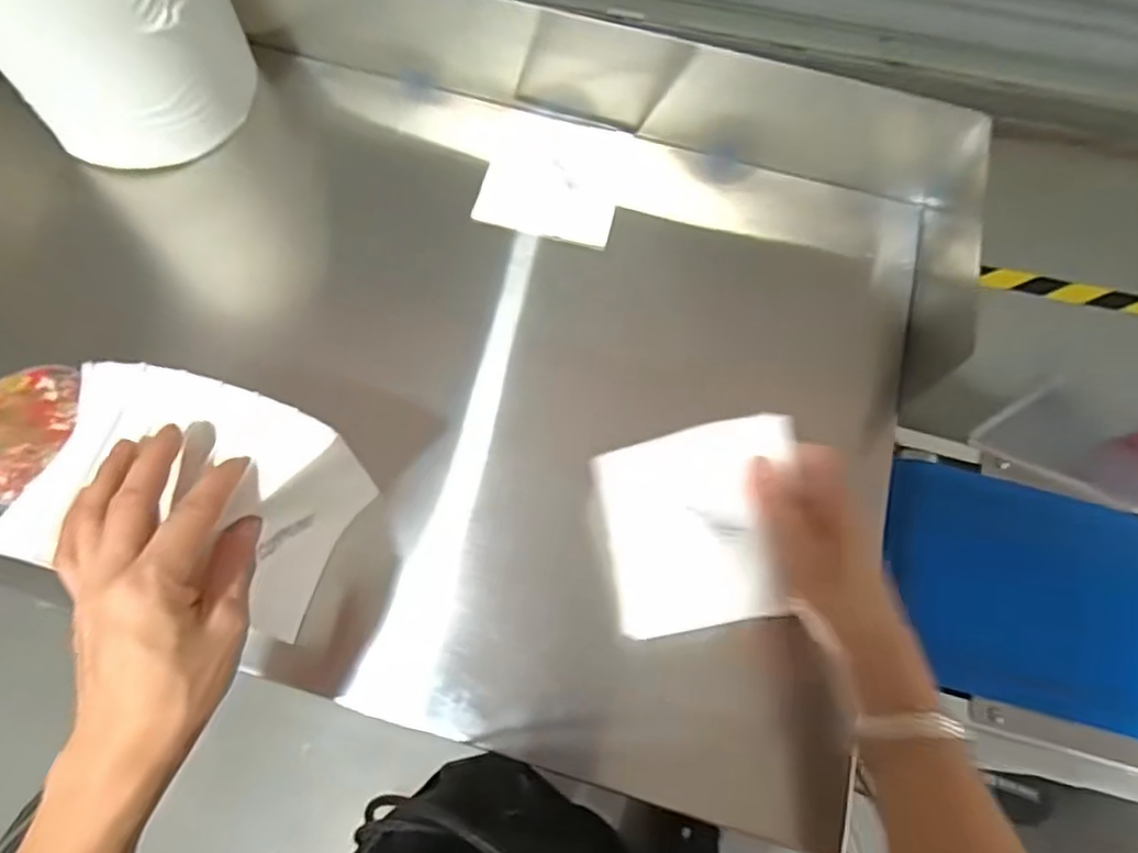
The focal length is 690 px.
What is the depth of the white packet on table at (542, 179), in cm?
59.2
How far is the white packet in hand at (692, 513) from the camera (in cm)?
42.8
